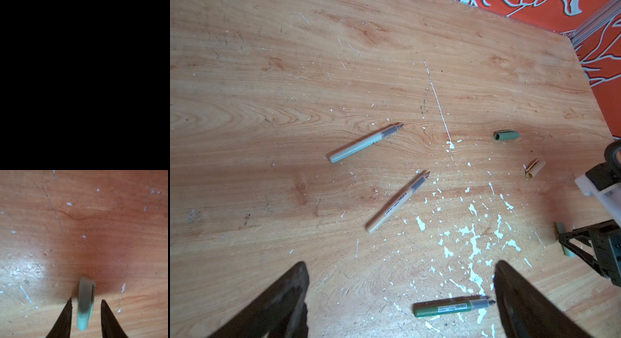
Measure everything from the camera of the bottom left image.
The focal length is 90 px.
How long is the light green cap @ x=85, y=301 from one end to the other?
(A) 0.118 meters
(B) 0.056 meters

(B)

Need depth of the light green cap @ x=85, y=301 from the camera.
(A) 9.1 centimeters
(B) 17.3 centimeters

(A)

